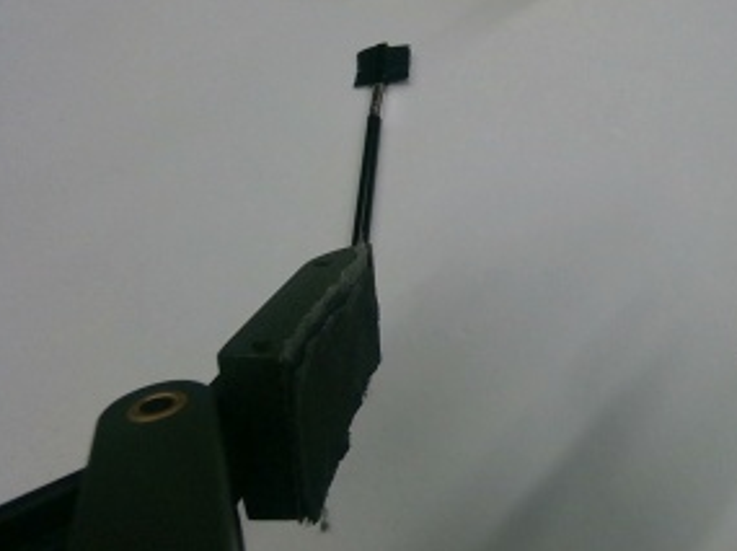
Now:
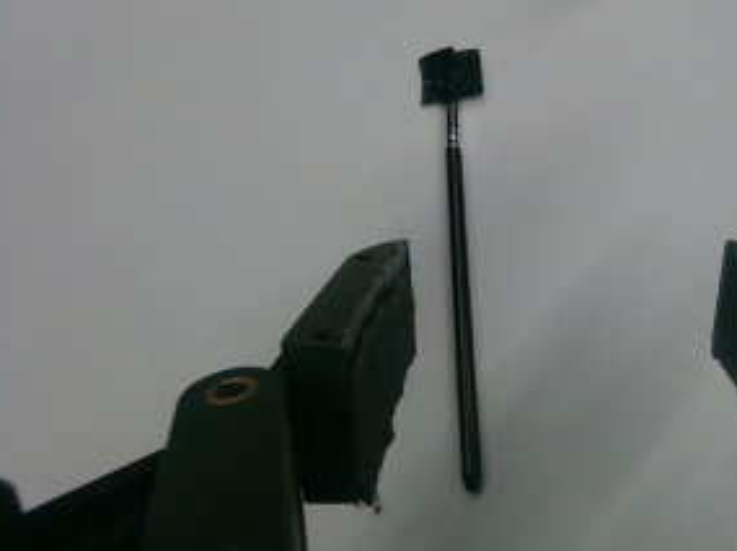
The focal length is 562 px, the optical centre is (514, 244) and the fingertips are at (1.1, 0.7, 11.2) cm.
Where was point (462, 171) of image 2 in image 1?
[380, 137]
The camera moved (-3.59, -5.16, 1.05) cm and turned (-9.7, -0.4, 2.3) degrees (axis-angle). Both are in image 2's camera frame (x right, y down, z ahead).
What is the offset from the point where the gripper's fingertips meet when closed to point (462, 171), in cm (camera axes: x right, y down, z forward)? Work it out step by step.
Match in image 1: (380, 137)
Lens distortion: small
With the camera's turn undone = (380, 137) rotated by (9.7, 0.4, -2.3) degrees = (372, 40)
Disparity in y = 40 - 171 = -131 px
Pixels from centre = 40 - 244 = -204 px
Depth = (focal length * move down - pixels from centre * move ahead) / disparity = (562 * (-5.16) - (-204) * 1.05) / (-131) = (-2899.92 - (-214.2)) / (-131) = -2685.72 / (-131) = 20.5 cm
Right of the camera = (x - centre x) * depth / focal length = (462 - 514) * 20.5 / 562 = -1.9 cm
Down from the camera = (y - centre y) * depth / focal length = (171 - 244) * 20.5 / 562 = -2.7 cm
From the fingertips = (right, down, depth) - fingertips = (-1.9, -2.7, 20.5) - (1.1, 0.7, 11.2) = (-3.0, -3.4, 9.3) cm
Is that point where the fingertips would close? no
